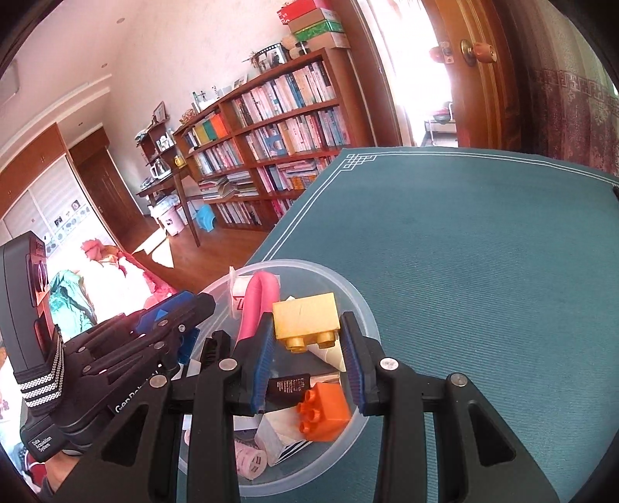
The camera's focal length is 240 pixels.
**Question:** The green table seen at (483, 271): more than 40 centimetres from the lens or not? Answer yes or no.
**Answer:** No.

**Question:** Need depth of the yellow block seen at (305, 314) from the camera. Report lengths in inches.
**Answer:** 4.4 inches.

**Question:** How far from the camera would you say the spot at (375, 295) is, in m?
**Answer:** 0.217 metres.

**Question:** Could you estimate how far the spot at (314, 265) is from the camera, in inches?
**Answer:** 8.9 inches.

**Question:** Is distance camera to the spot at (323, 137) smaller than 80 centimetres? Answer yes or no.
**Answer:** No.

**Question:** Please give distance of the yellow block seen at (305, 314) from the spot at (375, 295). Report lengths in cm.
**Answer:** 12.6 centimetres.

